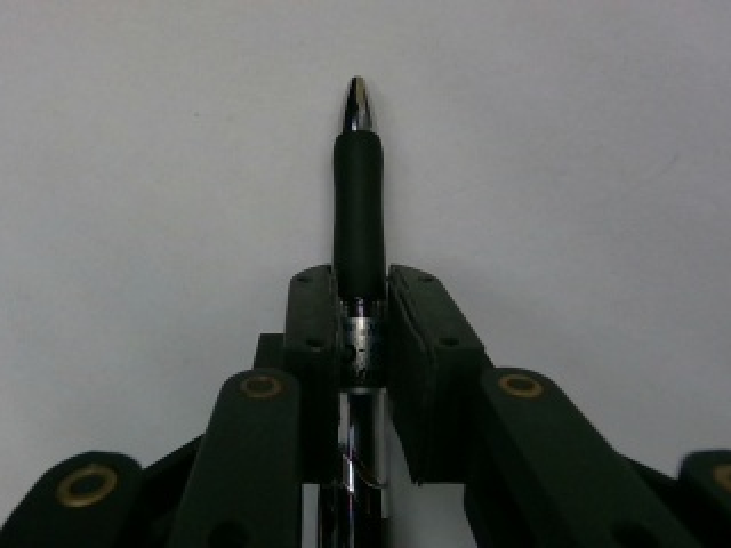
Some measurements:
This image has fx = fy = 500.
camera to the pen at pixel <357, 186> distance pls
The estimated depth of the pen at pixel <357, 186> from the camera is 0.092 m.
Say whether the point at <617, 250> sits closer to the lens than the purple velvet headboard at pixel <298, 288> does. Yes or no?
I can't see the purple velvet headboard here.
